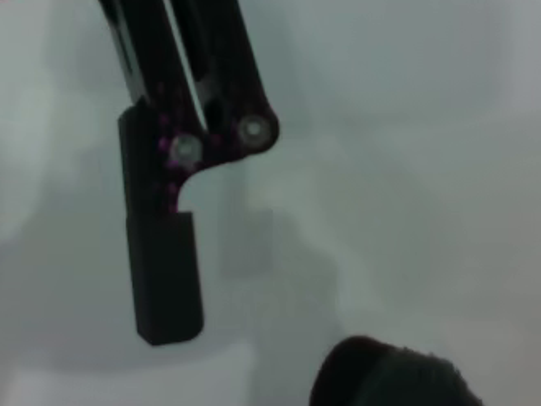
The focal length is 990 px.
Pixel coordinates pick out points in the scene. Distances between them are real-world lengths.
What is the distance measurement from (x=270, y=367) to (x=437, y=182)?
7.2cm

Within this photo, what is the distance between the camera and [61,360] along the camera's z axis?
0.24 meters

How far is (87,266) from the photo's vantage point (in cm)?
25.0

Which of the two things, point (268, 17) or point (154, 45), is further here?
point (268, 17)

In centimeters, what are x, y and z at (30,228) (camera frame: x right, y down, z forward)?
(-6.2, 0.7, 25.5)

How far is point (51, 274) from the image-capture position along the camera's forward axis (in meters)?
0.25

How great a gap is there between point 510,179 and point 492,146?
11 millimetres

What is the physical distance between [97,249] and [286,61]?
0.08 meters

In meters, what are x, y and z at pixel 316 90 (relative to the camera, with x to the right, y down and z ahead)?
(0.013, -0.032, 0.286)

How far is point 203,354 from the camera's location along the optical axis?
240 mm

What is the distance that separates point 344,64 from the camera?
29.2 cm

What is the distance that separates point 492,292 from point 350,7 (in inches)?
4.00

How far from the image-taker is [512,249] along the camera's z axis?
0.26m

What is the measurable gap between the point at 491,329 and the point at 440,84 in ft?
0.26

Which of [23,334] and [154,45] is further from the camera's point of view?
[23,334]

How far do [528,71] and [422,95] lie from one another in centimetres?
3.4

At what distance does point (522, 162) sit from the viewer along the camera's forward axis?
10.93 inches

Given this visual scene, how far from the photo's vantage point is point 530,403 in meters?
0.24

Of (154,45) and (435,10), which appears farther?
(435,10)

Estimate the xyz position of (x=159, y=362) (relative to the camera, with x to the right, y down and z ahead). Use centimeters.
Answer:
(-2.7, 3.8, 23.8)

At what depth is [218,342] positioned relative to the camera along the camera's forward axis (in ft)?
0.79
